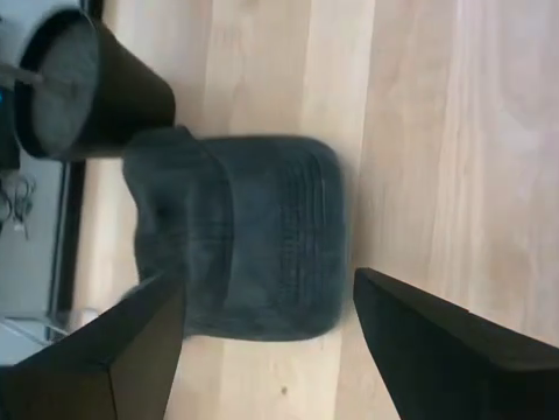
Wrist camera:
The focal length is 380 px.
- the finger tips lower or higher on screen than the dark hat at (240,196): lower
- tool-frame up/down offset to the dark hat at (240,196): down 2.2 cm
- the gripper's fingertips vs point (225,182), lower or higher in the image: lower
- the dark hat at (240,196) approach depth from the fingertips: 14.9 cm
